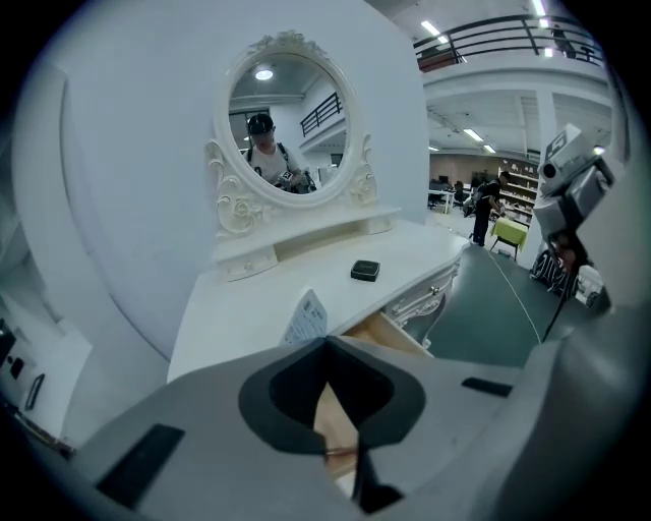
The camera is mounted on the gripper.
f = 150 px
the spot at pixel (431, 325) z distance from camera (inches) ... 27.6
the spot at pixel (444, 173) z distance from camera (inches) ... 147.1
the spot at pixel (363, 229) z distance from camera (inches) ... 25.0
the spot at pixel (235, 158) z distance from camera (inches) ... 15.1
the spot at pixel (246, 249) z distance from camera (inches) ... 16.0
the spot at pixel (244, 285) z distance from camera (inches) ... 16.2
